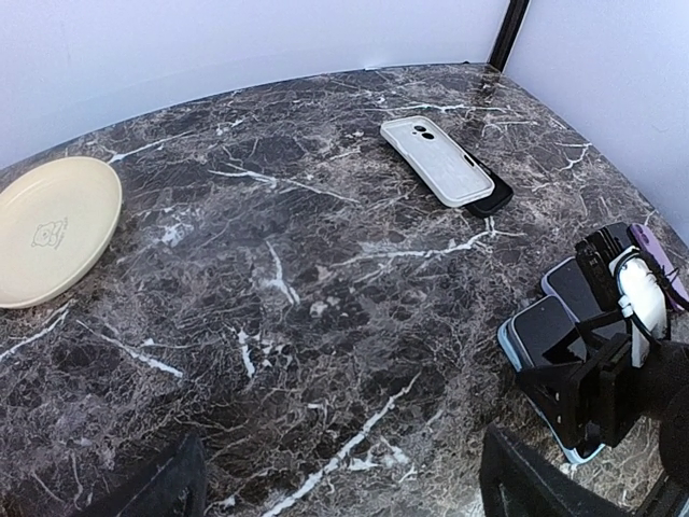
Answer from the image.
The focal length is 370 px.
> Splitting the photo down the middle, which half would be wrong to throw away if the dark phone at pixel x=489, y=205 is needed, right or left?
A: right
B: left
A
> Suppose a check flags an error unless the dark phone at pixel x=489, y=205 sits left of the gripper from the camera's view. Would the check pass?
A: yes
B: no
B
